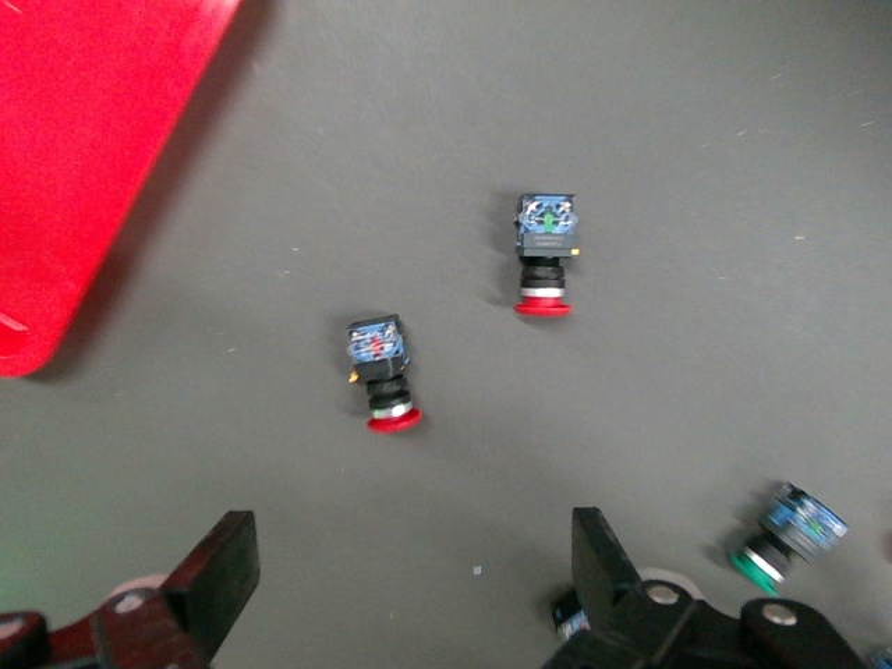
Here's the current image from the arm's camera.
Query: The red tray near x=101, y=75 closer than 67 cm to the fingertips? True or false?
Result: True
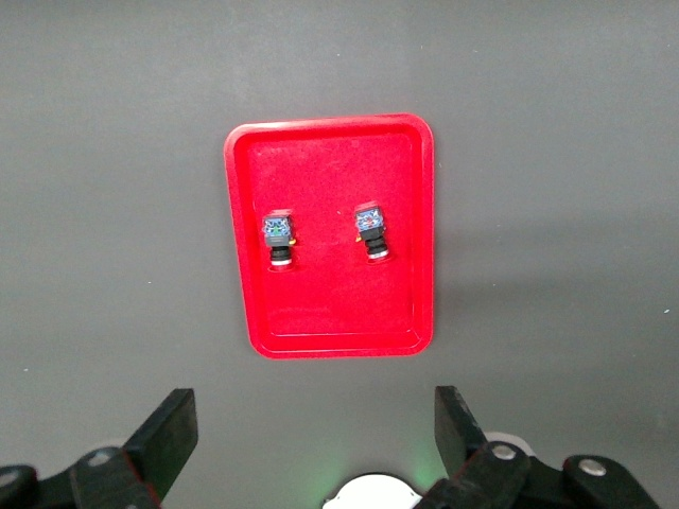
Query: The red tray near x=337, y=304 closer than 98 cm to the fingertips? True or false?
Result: True
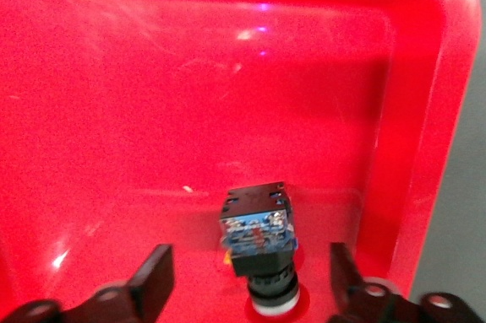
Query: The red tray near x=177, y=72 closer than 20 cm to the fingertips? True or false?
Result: True
